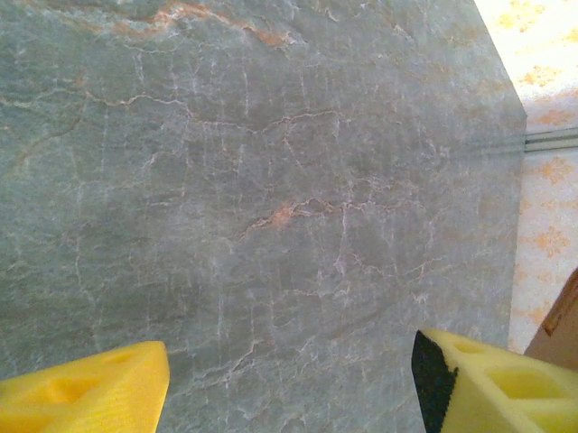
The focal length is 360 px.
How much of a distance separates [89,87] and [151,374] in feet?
0.358

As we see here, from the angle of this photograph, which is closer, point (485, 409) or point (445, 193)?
point (485, 409)

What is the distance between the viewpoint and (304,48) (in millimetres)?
219

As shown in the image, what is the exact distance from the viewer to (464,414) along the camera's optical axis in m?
0.069

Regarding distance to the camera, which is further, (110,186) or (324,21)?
(324,21)

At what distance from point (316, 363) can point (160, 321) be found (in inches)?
4.67

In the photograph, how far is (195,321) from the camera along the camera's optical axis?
0.168 metres

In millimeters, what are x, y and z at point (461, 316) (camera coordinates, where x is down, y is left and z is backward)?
(118, -211, -420)

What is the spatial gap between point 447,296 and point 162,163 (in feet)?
1.136

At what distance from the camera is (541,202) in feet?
2.248

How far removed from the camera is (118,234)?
0.469 ft

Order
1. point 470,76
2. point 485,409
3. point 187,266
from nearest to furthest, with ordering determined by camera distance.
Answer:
point 485,409 < point 187,266 < point 470,76

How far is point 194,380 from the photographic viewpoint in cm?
16.8

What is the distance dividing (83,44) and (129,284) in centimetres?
9.5

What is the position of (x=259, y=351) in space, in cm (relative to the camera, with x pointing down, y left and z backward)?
(7.5, 1.4, -19.7)

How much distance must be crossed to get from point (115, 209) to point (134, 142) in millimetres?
29

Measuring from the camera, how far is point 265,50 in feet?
0.643

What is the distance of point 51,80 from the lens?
0.126 m

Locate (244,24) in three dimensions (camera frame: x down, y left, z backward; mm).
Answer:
(-101, 21, -185)

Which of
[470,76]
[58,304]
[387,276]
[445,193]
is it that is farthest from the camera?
[470,76]

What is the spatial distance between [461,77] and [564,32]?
18.6cm

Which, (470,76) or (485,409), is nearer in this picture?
(485,409)

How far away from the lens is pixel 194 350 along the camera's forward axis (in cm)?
16.8
